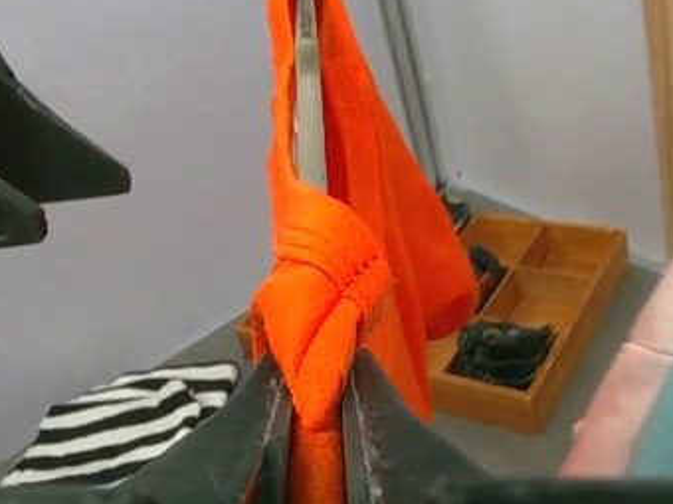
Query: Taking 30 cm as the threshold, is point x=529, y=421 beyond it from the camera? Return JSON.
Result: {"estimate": true}
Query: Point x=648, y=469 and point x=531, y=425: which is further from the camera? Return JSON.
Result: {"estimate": "point x=531, y=425"}
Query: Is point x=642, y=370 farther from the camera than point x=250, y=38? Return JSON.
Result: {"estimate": false}
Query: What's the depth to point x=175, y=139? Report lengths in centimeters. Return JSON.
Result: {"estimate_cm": 90.3}
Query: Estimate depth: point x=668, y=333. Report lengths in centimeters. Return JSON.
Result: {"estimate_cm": 20.7}
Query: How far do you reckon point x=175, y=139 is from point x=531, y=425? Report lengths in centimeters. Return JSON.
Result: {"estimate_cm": 50.9}
